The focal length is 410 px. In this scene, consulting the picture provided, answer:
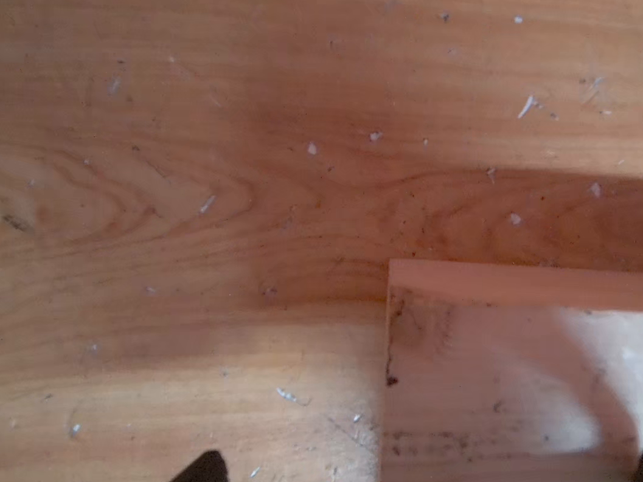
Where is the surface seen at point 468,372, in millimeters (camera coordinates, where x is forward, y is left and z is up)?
(81, -30, -26)

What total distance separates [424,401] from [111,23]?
12.1 cm

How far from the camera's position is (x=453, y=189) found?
0.116m

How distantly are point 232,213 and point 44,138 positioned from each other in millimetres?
51

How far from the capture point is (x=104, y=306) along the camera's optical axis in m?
0.137

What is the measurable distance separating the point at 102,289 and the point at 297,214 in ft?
0.190

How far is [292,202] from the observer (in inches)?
4.90

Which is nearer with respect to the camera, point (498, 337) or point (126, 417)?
point (498, 337)

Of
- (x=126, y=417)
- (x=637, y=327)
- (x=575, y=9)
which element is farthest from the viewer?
(x=126, y=417)

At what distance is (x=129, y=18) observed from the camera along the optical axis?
0.125 meters

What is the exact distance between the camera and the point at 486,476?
84mm

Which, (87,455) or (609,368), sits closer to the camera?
(609,368)

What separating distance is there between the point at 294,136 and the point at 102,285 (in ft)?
0.221

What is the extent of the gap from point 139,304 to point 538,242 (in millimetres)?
119

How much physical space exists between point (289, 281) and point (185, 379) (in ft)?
0.137

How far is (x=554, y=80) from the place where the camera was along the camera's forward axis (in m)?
0.107

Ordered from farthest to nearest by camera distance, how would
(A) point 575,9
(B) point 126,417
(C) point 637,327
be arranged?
(B) point 126,417 → (A) point 575,9 → (C) point 637,327

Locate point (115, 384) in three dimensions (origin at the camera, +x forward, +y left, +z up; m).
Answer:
(0.140, 0.057, -0.039)

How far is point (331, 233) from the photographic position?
0.406 ft

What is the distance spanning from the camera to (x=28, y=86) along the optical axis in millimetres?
132

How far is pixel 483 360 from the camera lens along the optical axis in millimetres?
80

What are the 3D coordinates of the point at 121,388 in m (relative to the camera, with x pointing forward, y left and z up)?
(0.140, 0.055, -0.040)

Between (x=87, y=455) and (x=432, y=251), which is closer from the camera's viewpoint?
(x=432, y=251)
